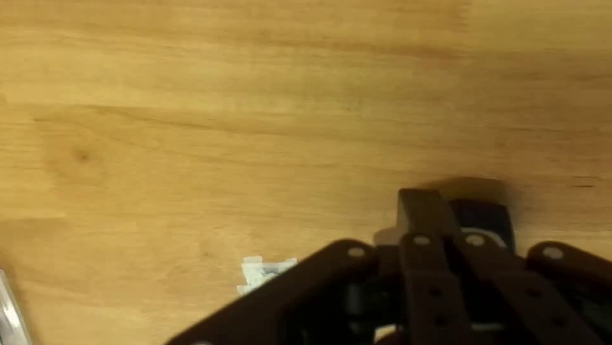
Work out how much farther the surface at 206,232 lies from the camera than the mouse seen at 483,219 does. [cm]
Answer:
Estimated 5.5 cm.
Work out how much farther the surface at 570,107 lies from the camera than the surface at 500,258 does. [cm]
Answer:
Estimated 12.2 cm.
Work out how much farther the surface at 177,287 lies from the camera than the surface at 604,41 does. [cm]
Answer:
Estimated 11.0 cm.
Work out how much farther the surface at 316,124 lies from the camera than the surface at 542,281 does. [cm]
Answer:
Estimated 16.0 cm.
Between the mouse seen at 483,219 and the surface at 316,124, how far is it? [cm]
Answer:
Looks like 10.5 cm.
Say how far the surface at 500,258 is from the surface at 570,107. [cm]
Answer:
Around 16.1 cm, point to point.
